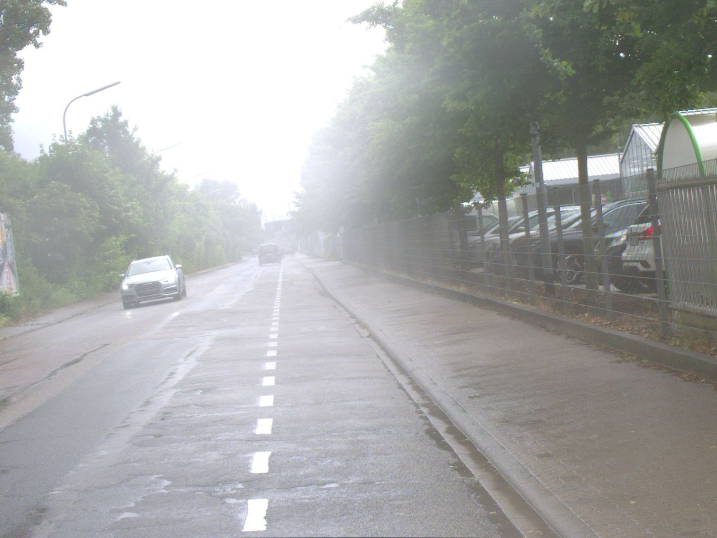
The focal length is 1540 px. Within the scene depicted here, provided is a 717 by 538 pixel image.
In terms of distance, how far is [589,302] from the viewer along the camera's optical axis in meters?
18.9

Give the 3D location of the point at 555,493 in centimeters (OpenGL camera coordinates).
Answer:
(111, -126, -865)

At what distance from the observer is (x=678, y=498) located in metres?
8.15

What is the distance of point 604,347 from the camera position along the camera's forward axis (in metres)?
16.7

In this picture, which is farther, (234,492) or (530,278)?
(530,278)

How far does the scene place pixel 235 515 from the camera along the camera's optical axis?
8.52 metres

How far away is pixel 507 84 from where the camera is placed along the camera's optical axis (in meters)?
20.4

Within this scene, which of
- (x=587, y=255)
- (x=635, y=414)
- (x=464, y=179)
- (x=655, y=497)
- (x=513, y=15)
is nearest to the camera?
(x=655, y=497)

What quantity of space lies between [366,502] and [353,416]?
4.17 m

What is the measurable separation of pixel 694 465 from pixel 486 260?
19.8m

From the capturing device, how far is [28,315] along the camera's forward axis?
150ft

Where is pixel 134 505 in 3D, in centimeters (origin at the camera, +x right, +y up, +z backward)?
(-132, -139, -909)

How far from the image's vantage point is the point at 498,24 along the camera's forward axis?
21.3 m

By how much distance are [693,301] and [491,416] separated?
3697mm

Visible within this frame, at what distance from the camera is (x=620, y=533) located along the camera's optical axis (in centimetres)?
748

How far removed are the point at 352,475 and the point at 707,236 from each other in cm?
550

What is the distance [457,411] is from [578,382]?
135 cm

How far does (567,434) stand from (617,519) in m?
3.03

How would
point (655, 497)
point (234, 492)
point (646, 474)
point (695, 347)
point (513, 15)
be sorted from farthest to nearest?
point (513, 15)
point (695, 347)
point (234, 492)
point (646, 474)
point (655, 497)

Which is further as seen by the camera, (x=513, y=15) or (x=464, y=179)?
(x=464, y=179)

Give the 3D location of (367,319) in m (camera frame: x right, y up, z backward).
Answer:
(0.18, -0.96, -29.01)

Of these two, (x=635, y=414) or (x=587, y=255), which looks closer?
(x=635, y=414)

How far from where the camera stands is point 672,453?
31.2 feet
